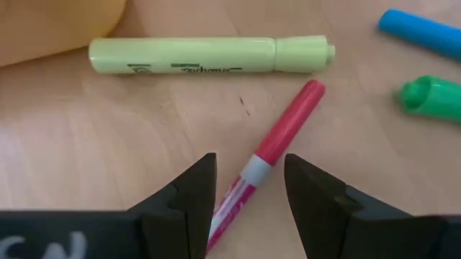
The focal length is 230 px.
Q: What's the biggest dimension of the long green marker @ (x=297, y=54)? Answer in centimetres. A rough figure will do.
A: 12 cm.
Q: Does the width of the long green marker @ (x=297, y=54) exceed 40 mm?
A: No.
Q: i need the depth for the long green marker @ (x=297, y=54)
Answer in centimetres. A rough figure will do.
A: 11 cm.
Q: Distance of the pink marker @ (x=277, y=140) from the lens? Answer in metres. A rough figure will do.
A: 0.12 m.
